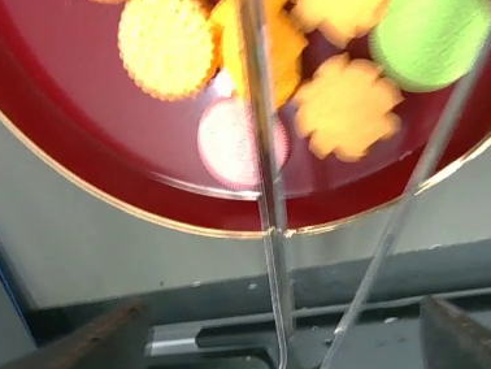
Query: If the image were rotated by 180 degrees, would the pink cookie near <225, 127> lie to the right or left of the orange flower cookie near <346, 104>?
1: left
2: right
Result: 2
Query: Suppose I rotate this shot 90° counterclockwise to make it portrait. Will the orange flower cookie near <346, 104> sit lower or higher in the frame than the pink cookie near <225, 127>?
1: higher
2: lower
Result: 1
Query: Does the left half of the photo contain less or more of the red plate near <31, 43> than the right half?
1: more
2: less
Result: 1
